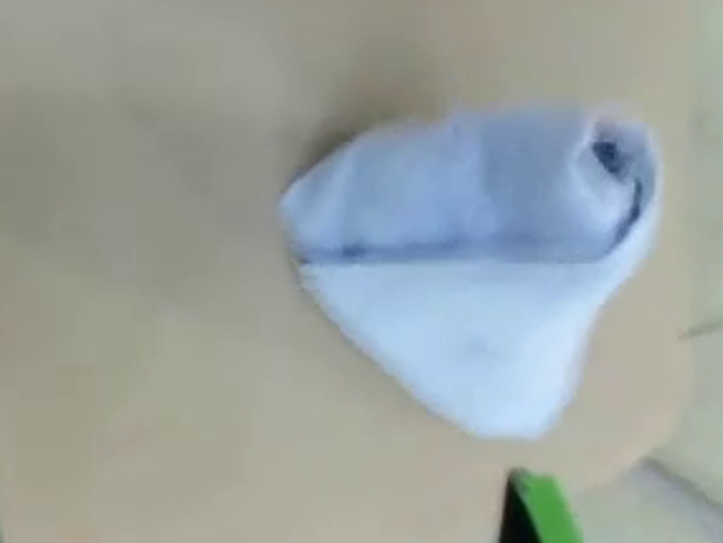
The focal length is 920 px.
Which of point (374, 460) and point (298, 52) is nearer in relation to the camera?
point (298, 52)

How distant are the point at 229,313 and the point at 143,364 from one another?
0.152 feet

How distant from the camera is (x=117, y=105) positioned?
37.8cm

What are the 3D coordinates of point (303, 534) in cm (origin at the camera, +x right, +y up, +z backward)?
(-2.9, -14.0, -47.8)

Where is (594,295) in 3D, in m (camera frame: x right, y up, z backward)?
(0.081, -0.009, -0.314)

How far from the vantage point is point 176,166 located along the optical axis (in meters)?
0.395

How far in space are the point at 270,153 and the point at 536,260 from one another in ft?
0.513

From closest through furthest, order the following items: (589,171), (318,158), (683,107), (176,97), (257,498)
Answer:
(589,171) → (176,97) → (318,158) → (257,498) → (683,107)

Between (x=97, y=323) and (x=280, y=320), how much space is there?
0.087 metres

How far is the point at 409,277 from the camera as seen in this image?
35.7 centimetres

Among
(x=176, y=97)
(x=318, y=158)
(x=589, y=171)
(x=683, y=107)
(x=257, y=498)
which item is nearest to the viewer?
(x=589, y=171)

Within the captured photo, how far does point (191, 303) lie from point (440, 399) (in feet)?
0.439

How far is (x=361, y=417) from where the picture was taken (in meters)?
0.471

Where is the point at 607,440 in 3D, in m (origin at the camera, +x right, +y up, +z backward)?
(0.153, -0.105, -0.554)

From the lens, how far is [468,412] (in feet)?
1.524

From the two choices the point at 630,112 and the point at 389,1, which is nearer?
the point at 389,1

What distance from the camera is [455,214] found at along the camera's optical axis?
322mm

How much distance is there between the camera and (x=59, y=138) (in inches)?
14.61

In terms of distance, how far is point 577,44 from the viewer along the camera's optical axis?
464 mm

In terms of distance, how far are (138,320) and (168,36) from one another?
5.03 inches

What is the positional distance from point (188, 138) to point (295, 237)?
65 millimetres

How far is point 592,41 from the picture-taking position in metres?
0.467
